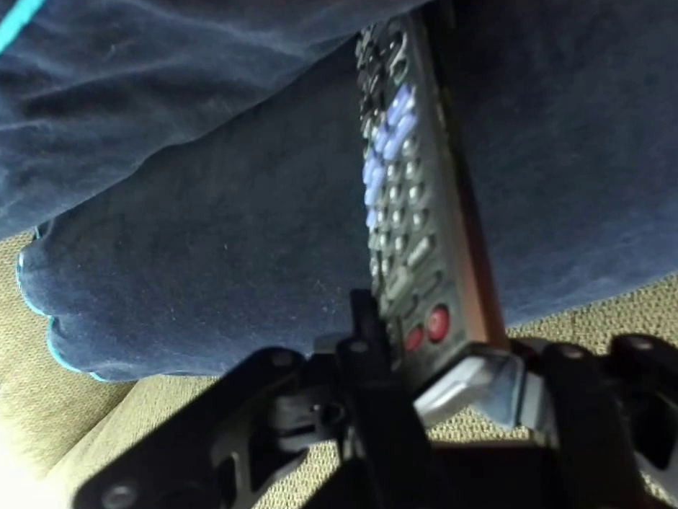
What's the distance to the point at (139, 45) from the camera position (centimetres)? A rough figure will do. Answer: 12 cm
What's the distance to the point at (349, 83) from the camera position (centimetres)? A rough figure will do. Answer: 23 cm
What's the distance to the point at (163, 228) from the camera position (centimetres)? A rough figure will do. Answer: 25 cm
